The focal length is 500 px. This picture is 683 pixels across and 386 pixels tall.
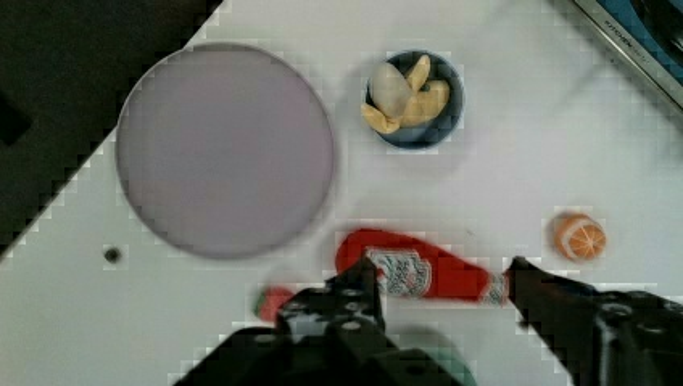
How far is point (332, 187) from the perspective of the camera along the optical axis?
1.949ft

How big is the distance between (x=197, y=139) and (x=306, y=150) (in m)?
0.127

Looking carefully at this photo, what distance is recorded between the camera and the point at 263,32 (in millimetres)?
587

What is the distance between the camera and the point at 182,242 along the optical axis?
0.575m

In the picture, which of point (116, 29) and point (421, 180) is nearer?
point (421, 180)

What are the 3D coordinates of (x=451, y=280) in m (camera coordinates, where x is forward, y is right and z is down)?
(0.549, 0.113, 0.103)

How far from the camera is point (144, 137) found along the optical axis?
56.6 centimetres

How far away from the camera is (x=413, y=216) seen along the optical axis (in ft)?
1.955

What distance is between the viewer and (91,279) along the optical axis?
1.894ft

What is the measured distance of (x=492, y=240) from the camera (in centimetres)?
59.9

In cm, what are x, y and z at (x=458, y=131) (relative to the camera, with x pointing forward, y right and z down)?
(60.1, 13.2, -6.9)

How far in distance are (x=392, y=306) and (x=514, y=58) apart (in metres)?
0.334

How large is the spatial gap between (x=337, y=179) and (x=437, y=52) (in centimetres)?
19.6

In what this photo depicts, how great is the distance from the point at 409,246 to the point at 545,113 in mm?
231

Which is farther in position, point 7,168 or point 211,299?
point 7,168

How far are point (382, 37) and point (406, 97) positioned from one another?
93 millimetres

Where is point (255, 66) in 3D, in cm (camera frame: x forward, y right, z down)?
(58.6, -11.0, -14.3)

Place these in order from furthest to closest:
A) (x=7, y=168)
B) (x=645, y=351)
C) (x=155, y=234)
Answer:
(x=7, y=168) > (x=155, y=234) > (x=645, y=351)

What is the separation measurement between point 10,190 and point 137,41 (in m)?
0.494

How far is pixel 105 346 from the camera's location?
0.576 m

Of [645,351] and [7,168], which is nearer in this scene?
[645,351]

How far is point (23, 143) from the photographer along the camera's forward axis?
125.0 centimetres

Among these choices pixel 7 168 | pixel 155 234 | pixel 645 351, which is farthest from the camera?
pixel 7 168
